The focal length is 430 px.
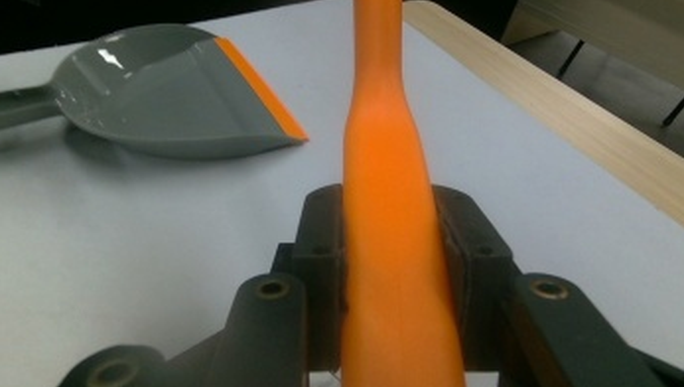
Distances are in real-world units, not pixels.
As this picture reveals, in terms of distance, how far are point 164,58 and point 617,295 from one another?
15.49 inches

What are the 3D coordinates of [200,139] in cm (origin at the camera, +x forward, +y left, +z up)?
(28.1, 9.3, 3.5)

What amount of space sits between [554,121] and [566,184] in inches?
4.22

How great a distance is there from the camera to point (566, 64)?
1750 mm

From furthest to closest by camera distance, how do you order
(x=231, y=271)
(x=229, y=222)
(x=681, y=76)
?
(x=681, y=76) → (x=229, y=222) → (x=231, y=271)

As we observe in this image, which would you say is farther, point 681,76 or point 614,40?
point 614,40

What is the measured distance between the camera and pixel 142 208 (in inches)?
10.59

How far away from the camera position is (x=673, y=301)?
23.2cm

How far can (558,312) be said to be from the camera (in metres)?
0.06

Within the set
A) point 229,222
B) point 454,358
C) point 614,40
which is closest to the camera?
point 454,358

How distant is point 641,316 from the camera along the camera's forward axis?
0.738 feet

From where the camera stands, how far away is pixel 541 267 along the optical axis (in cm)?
24.5

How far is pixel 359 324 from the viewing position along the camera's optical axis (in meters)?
0.08

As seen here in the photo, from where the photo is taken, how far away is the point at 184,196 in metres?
0.28

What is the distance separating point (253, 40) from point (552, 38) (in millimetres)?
1889

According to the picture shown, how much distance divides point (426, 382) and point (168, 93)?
0.34 metres

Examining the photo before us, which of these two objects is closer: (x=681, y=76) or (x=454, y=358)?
(x=454, y=358)

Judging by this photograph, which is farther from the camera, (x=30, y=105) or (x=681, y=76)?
(x=681, y=76)

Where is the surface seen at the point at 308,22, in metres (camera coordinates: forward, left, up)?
(0.456, 0.036, 0.182)

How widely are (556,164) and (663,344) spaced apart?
13.6 centimetres

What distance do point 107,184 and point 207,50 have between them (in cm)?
17.4

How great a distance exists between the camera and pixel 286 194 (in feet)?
0.92

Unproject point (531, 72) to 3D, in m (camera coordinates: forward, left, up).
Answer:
(0.440, -0.196, 0.126)
